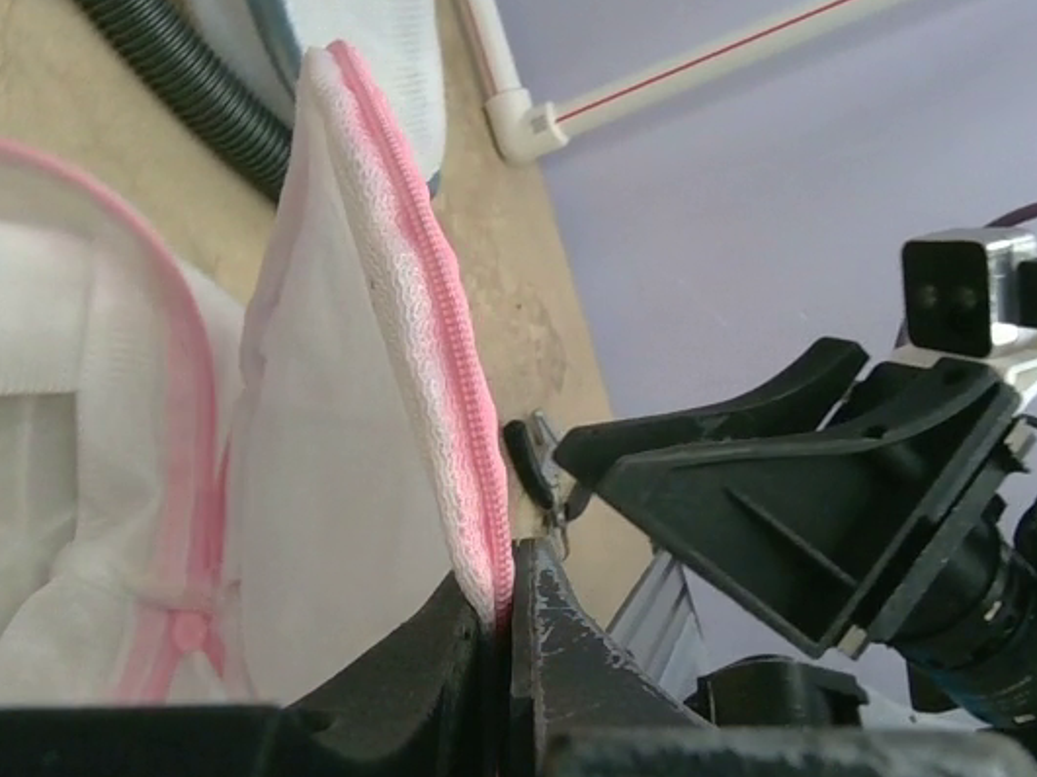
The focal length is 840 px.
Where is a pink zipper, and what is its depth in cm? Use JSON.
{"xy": [459, 356], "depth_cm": 11.9}
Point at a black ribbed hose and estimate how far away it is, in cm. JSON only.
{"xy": [200, 86], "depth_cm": 29.7}
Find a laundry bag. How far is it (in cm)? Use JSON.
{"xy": [96, 487], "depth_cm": 22.9}
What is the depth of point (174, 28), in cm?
28.8
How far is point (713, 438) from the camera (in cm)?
27.6
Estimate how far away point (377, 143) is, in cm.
12.4
